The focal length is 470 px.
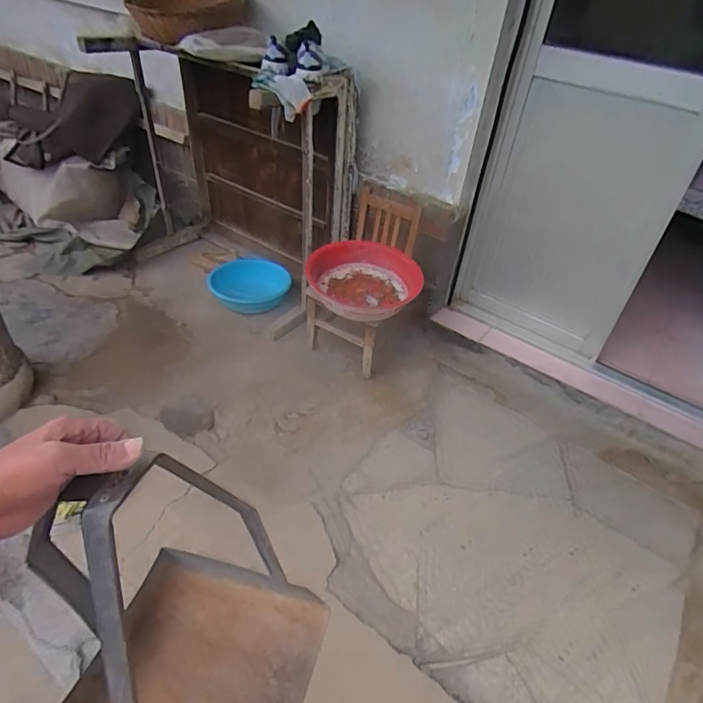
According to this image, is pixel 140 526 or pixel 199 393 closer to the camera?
pixel 140 526

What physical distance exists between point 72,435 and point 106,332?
153.3cm

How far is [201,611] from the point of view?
750mm

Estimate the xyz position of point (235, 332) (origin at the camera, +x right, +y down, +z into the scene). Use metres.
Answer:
(-0.444, -0.077, 1.844)

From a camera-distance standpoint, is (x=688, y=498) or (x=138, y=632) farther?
(x=688, y=498)

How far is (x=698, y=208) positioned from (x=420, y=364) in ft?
5.410

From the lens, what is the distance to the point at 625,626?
3.812ft

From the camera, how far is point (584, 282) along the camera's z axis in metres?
1.689

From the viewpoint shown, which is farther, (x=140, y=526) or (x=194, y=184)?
(x=194, y=184)

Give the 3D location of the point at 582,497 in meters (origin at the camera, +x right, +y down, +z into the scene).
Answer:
(0.692, 0.436, 1.419)

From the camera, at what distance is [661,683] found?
107.4cm

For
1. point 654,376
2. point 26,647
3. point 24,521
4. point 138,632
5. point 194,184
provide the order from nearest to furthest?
point 24,521, point 138,632, point 26,647, point 654,376, point 194,184

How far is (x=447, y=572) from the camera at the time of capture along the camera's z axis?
123.3 centimetres

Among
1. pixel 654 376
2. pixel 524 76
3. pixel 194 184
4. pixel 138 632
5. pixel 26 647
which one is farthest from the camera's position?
pixel 194 184

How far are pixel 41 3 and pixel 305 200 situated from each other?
142.4 cm

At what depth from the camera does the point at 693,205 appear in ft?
7.249

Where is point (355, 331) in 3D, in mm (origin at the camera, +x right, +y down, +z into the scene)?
(15, -69, 1587)

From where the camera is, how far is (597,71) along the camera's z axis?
1337 millimetres

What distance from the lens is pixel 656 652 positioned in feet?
3.686

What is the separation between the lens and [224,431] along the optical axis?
1.480 m

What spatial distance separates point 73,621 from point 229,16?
5.390ft

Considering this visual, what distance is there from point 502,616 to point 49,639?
3.314ft

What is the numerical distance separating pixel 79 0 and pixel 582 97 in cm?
185.4
